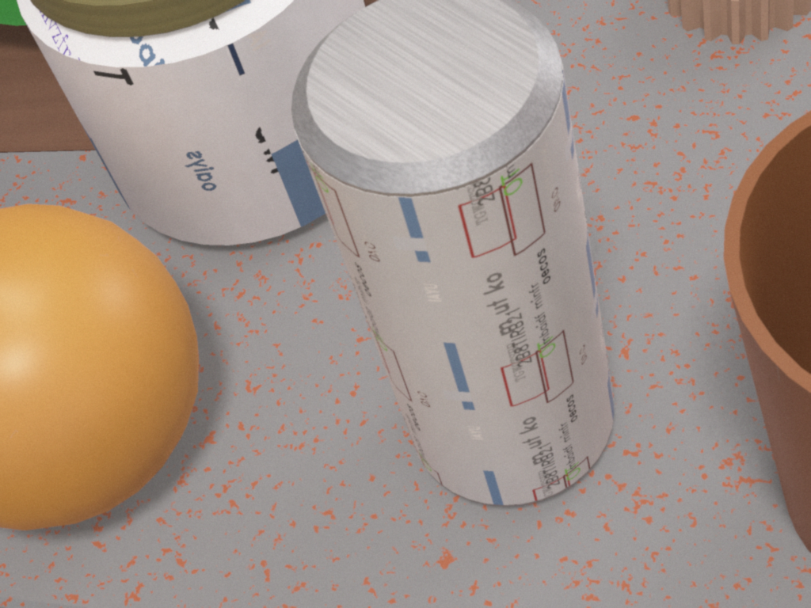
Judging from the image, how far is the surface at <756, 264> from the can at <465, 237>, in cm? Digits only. 7
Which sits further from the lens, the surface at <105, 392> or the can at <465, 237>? surface at <105, 392>
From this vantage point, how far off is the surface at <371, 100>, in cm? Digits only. 28
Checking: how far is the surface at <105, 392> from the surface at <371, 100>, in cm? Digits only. 11
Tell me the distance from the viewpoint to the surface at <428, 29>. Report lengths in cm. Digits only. 29
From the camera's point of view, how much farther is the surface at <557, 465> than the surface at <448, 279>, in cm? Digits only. 7
